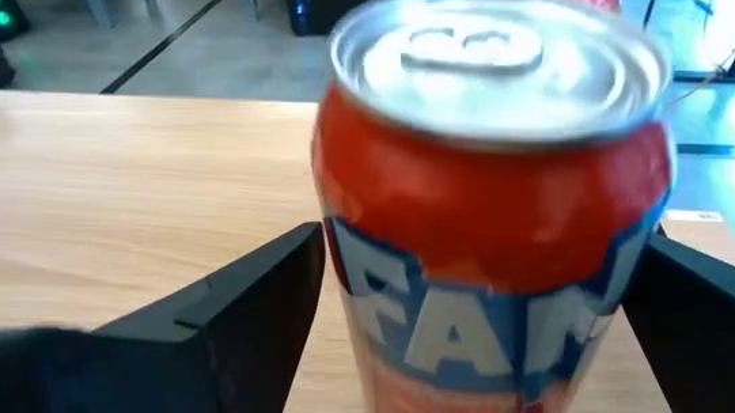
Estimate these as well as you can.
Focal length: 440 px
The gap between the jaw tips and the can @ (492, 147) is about 5 cm.
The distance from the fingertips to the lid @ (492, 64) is 5 cm.
